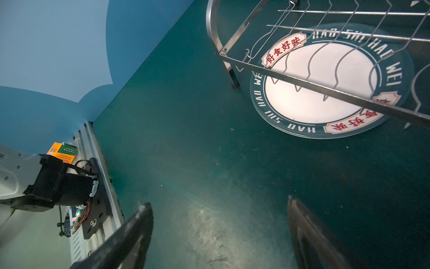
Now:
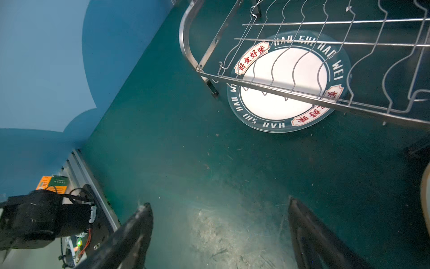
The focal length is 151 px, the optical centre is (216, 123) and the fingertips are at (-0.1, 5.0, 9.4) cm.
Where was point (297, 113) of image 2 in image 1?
[332, 119]
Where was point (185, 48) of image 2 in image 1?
[212, 27]
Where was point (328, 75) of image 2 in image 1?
[378, 79]
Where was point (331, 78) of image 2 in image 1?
[383, 83]
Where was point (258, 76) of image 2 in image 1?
[289, 71]
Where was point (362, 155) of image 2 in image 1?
[414, 183]
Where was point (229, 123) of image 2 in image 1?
[248, 119]
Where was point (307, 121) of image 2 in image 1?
[346, 130]
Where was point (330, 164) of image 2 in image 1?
[369, 187]
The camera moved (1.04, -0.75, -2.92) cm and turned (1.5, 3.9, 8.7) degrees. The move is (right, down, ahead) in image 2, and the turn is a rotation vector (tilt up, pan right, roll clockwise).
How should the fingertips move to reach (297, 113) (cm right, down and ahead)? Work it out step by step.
In image 1: (332, 119)
Lens distortion: small
Corrected for the turn = (332, 119) rotated by (-1.5, -3.9, -8.7) degrees = (315, 107)
Shift in x = 315 - 297 = 18 px
Pixels from centre = 315 - 216 = 99 px
Depth = (focal length * move right - pixels from centre * move ahead) / shift = (151 * 1.04 - 99 * (-2.92)) / 18 = (157.04 - (-289.08)) / 18 = 446.12 / 18 = 24.8 cm
Right of the camera ~ 13.2 cm
Down from the camera ~ -1.5 cm
From the fingertips = (right, down, depth) - fingertips = (13.2, -1.5, 24.8) - (-0.1, 5.0, 9.4) = (13.3, -6.5, 15.4) cm
If I closed now, would that point be between the fingertips? no
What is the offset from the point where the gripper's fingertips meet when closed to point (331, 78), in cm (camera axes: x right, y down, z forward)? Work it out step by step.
In image 1: (383, 83)
Lens distortion: small
Corrected for the turn = (383, 83) rotated by (-1.5, -3.9, -8.7) degrees = (354, 68)
Shift in x = 354 - 331 = 23 px
Pixels from centre = 354 - 216 = 138 px
Depth = (focal length * move right - pixels from centre * move ahead) / shift = (151 * 1.04 - 138 * (-2.92)) / 23 = (157.04 - (-402.96)) / 23 = 560 / 23 = 24.3 cm
Right of the camera ~ 18.5 cm
Down from the camera ~ -6.7 cm
From the fingertips = (right, down, depth) - fingertips = (18.5, -6.7, 24.3) - (-0.1, 5.0, 9.4) = (18.6, -11.7, 14.9) cm
If I closed now, would that point be between the fingertips? no
